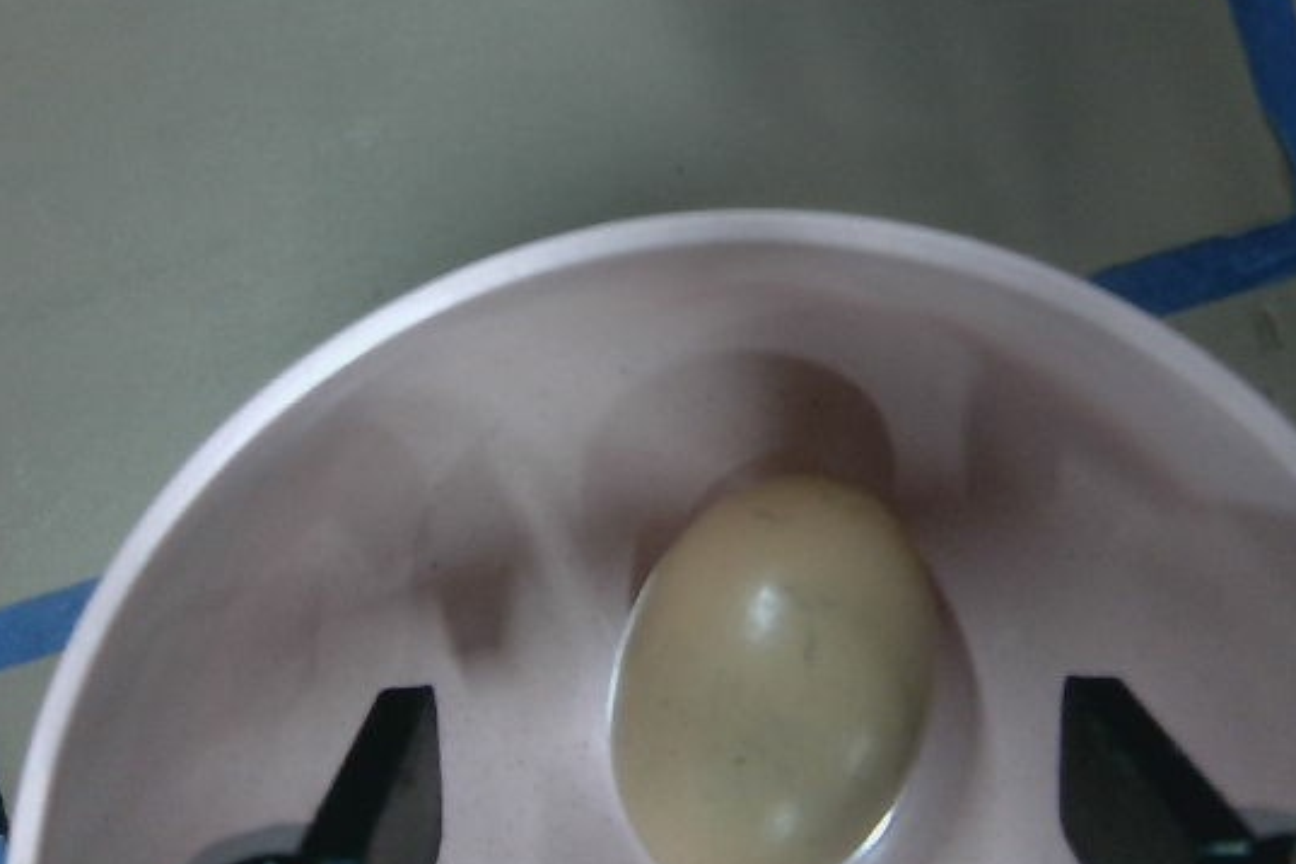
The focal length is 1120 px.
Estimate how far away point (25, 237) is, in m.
0.180
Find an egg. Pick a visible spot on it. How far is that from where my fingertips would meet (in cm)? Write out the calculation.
Where the fingertips would meet: pixel (742, 720), depth ~ 16.0 cm
Egg: pixel (775, 664), depth ~ 14.3 cm
Forward = object depth - fingertip depth = 14.3 - 16.0 = -1.7 cm
Right of the fingertips ~ 0.3 cm
Down from the fingertips ~ -1.3 cm
Distance = sqrt(forward**2 + right**2 + down**2) = sqrt((-1.7)**2 + 0.3**2 + (-1.3)**2) = 2.2 cm
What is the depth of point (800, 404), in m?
0.168
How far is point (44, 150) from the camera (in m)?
0.180
